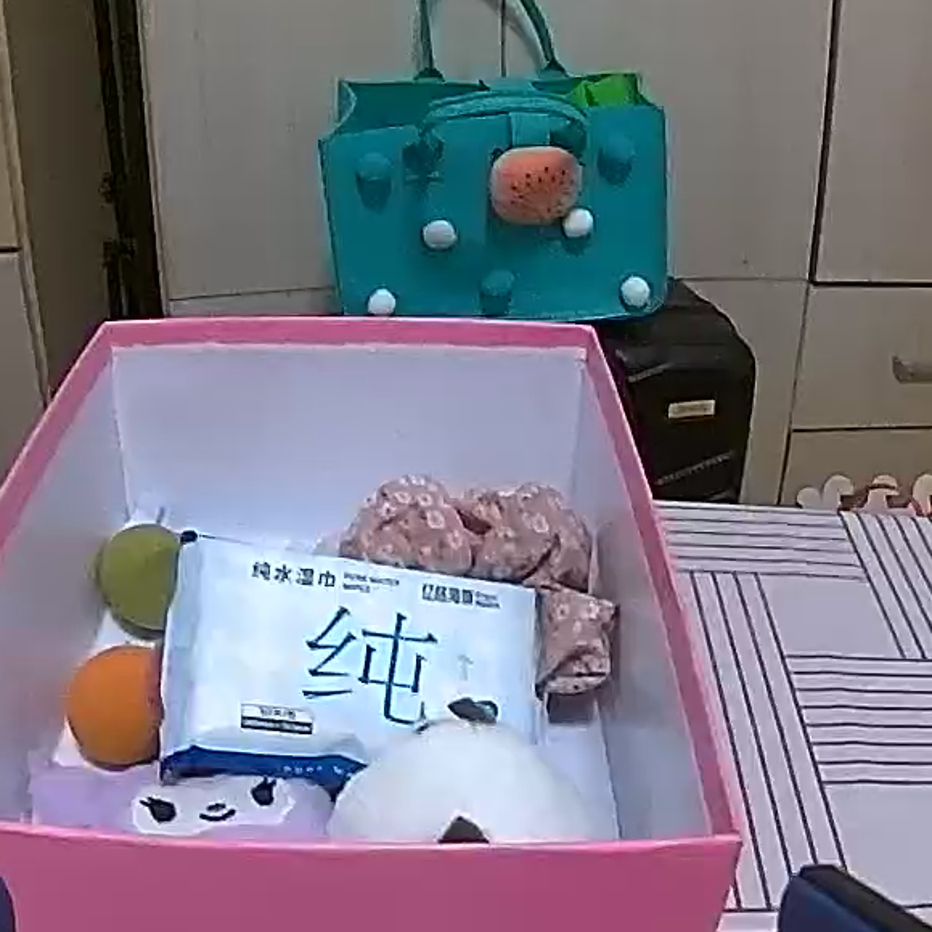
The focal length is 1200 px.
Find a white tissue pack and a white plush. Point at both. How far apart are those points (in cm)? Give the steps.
White tissue pack: at (302, 667), depth ≈ 37.3 cm
White plush: at (481, 775), depth ≈ 31.0 cm
Gap across the image ≈ 5.6 cm
Depth gap = 37.3 - 31.0 = 6.3 cm
Straight-line distance = √(gap across the image² + depth gap²) = √(5.6² + 6.3²) = 8.4 cm
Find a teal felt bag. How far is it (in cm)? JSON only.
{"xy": [516, 195], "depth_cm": 95.3}
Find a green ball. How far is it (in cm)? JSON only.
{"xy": [142, 558], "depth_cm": 47.4}
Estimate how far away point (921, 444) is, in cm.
137.8
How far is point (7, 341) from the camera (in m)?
1.34
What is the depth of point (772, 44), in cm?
109.2
